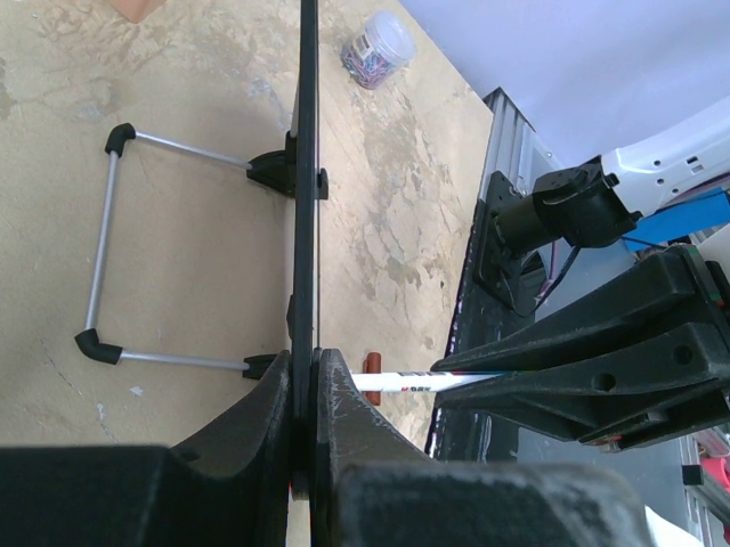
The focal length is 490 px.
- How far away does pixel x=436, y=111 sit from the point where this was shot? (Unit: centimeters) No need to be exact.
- 63 centimetres
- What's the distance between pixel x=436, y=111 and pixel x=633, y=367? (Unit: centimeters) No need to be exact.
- 49 centimetres
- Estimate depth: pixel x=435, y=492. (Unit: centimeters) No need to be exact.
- 3 centimetres
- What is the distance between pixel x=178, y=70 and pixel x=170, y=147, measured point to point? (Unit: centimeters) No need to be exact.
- 7 centimetres
